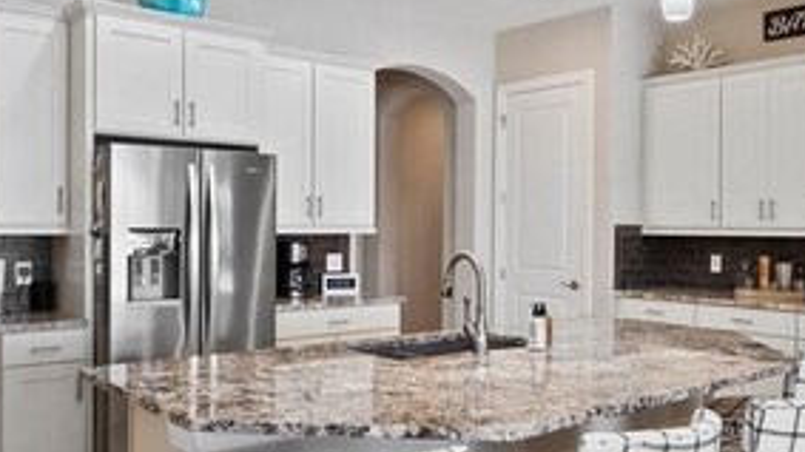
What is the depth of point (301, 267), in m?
5.172
